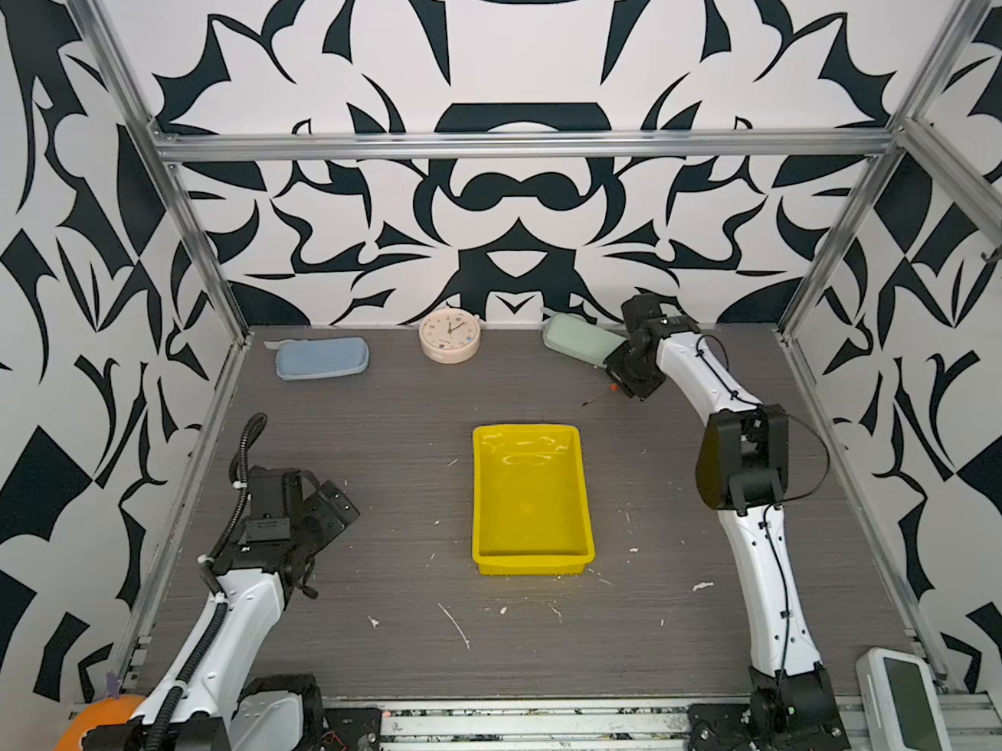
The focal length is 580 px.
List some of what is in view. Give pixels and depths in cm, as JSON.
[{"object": "white digital timer display", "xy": [904, 715], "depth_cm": 73.0}, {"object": "yellow plastic bin", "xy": [532, 515], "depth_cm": 95.9}, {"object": "aluminium base rail", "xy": [979, 736], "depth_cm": 76.6}, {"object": "pink round alarm clock", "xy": [448, 336], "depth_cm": 118.4}]
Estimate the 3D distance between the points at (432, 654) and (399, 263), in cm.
72.3
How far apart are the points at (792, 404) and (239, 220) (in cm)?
112.6
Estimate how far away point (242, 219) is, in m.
1.076
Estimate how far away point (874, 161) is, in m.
0.971
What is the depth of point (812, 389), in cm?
119.8
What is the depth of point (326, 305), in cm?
123.3
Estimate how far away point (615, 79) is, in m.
0.893
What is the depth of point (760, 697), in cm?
67.8
